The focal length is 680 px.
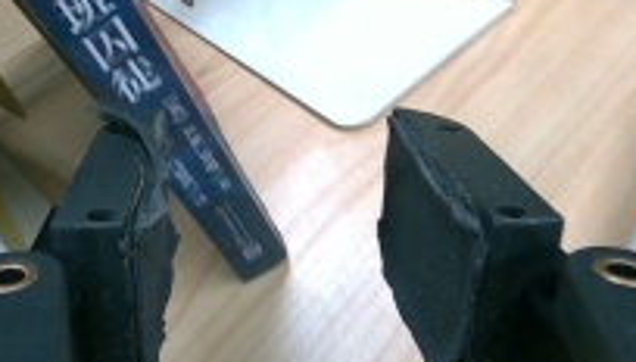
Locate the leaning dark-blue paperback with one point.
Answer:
[110, 29]

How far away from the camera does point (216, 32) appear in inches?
10.49

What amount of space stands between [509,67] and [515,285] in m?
0.172

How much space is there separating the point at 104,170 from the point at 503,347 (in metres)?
0.057

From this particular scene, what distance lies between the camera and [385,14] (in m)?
0.262

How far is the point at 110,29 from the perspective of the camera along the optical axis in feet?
0.398

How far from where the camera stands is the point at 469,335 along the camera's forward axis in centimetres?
8.5

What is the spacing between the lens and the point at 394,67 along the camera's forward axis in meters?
0.244

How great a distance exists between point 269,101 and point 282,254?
0.067m

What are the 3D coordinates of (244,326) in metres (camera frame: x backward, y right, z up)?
(-0.190, -0.021, -0.041)

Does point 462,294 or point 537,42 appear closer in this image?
point 462,294

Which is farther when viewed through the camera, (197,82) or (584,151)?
(197,82)

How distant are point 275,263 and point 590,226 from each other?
8.9 cm

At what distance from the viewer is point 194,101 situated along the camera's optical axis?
0.143m

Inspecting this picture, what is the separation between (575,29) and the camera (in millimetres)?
249

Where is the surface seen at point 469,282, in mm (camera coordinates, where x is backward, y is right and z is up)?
(-82, 17, -12)

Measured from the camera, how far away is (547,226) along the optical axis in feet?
0.263
